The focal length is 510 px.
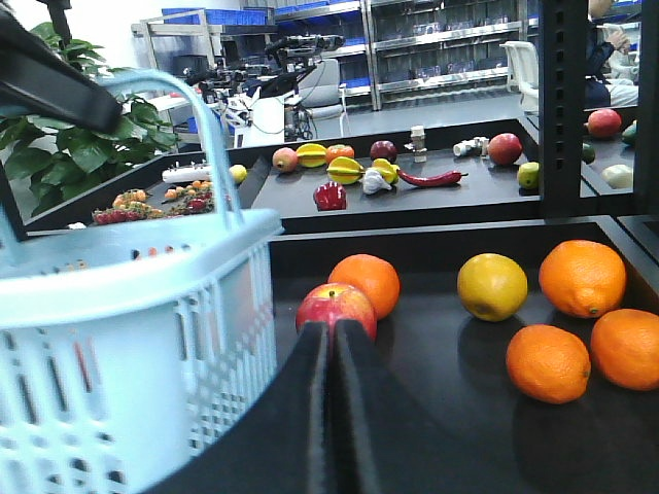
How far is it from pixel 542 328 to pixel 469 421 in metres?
0.12

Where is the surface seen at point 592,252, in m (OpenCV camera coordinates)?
(0.317, 0.022, 0.611)

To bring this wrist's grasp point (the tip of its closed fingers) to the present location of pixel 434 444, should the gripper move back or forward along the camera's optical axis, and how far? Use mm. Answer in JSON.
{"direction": "back", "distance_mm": 50}

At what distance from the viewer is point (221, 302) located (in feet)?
0.97

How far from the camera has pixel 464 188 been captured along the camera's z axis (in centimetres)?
117.9

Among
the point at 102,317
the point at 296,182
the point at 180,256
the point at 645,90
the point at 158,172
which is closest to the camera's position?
the point at 102,317

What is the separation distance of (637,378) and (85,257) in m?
0.51

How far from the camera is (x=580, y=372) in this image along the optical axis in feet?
1.56

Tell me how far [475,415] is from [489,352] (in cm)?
11.1

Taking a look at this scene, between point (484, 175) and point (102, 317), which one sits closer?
point (102, 317)

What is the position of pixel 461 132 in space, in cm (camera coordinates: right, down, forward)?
(40.0, -29.9, 150.6)

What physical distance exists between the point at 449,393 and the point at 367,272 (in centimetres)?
19.1

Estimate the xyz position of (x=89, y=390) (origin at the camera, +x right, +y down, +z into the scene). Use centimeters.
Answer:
(-10.9, 7.3, 24.0)

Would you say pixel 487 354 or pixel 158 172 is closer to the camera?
pixel 487 354

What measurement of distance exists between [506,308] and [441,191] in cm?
58.6

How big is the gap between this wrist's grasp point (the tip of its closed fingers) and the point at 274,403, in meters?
0.04

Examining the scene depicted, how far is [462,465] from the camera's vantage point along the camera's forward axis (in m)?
0.07

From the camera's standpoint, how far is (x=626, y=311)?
51.2 cm

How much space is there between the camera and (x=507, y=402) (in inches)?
20.29

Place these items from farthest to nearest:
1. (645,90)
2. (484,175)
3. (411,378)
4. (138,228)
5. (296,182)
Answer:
1. (296,182)
2. (484,175)
3. (645,90)
4. (411,378)
5. (138,228)

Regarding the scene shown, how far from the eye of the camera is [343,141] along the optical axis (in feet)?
5.22

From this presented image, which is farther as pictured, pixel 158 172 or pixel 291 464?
pixel 158 172

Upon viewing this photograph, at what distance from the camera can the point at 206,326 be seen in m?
0.28

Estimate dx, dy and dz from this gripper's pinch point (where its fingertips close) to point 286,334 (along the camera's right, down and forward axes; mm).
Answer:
(-53, 108, 578)

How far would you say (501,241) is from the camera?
0.78 meters

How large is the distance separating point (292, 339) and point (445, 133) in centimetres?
101.9

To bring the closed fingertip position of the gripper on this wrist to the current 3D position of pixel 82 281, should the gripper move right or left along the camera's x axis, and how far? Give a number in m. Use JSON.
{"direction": "left", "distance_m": 0.102}
